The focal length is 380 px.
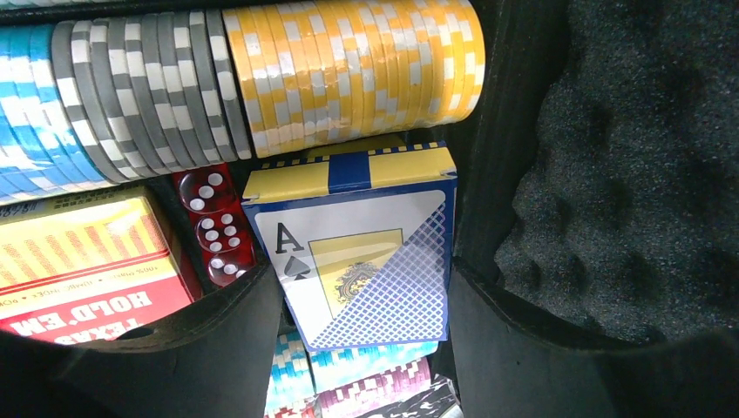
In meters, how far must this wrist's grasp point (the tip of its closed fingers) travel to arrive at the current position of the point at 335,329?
0.03

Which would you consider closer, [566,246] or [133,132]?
[133,132]

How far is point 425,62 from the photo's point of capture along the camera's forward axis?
101 millimetres

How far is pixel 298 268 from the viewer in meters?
0.13

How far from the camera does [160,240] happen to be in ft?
0.40

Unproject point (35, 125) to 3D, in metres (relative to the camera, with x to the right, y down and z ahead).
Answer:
(-0.070, -0.018, 0.078)

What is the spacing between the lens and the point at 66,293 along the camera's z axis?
12.1 centimetres

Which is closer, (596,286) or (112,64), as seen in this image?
(112,64)

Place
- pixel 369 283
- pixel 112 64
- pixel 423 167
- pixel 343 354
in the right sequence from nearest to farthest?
pixel 112 64 → pixel 423 167 → pixel 369 283 → pixel 343 354

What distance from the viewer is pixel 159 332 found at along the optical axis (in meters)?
0.07

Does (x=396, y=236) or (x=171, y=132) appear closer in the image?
(x=171, y=132)

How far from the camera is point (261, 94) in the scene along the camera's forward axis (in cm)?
9.0

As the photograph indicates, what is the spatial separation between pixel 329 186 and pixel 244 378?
0.186 feet

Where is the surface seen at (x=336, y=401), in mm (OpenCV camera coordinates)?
(-19, 106, 212)

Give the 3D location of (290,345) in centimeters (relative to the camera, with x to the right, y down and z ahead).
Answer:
(-3.8, 6.4, 18.1)

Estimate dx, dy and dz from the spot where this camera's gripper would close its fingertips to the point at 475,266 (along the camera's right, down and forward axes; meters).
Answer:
(0.057, 0.007, 0.028)

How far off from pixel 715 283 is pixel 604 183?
37mm

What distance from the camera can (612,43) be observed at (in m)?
0.10

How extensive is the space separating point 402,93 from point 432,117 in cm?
1.6

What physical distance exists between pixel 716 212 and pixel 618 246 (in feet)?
0.10

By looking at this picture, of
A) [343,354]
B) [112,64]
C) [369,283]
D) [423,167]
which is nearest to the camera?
[112,64]

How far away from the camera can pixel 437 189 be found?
0.363 ft

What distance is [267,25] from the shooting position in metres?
0.09

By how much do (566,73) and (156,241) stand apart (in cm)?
14.1

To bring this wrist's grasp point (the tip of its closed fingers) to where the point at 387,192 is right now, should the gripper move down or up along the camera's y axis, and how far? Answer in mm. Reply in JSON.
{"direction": "up", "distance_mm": 23}

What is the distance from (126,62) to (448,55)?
0.08 meters

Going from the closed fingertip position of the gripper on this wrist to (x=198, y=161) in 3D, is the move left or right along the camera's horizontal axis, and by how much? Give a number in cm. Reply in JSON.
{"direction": "left", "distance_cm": 3.7}
